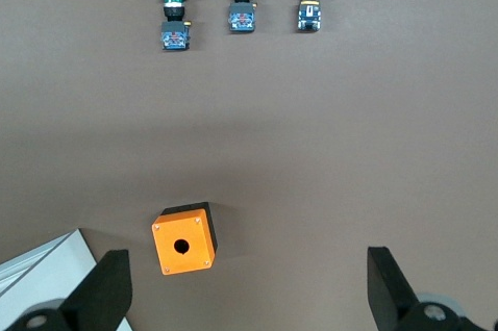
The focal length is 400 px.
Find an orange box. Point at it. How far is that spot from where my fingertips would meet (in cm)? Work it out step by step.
Where the fingertips would meet: pixel (248, 255), depth ≈ 16.4 cm
Orange box: pixel (183, 232), depth ≈ 56.7 cm
Ahead = object depth - fingertip depth = 56.7 - 16.4 = 40.3 cm
Right of the fingertips ≈ -11.8 cm
Down from the fingertips ≈ 11.5 cm
Distance = √(ahead² + right² + down²) = √(40.3² + (-11.8)² + 11.5²) = 43.5 cm
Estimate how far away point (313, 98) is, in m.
0.603
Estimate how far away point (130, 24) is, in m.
0.592
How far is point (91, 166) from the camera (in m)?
0.619
